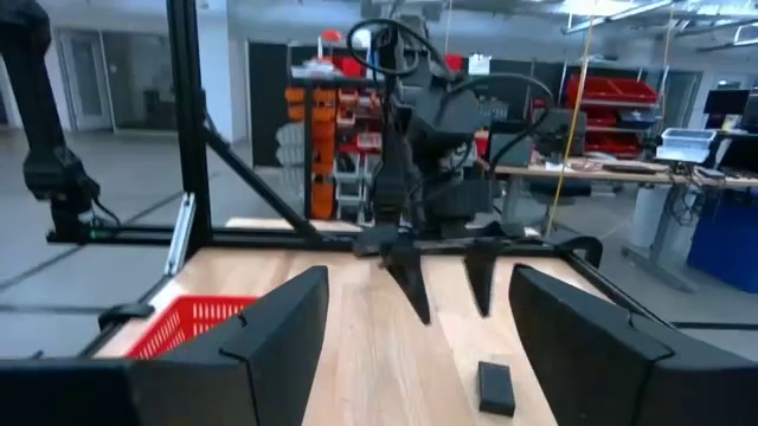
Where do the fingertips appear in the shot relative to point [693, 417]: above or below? Above
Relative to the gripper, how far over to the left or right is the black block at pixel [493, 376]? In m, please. Right by 0.112 m
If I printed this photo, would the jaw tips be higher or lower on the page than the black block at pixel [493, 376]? Higher
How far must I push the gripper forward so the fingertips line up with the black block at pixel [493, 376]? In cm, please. About 23.3 cm
